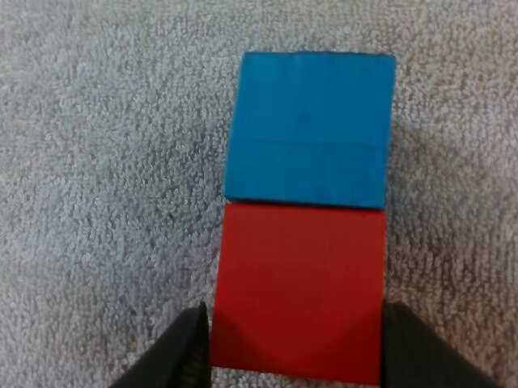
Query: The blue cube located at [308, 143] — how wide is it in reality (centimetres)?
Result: Close to 3.9 cm.
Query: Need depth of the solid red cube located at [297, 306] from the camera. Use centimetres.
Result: I'd estimate 11.5 cm.
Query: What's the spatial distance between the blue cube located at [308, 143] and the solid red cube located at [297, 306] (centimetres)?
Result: Best guess: 3.9 cm.
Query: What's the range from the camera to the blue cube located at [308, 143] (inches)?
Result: It's about 4.8 in away.
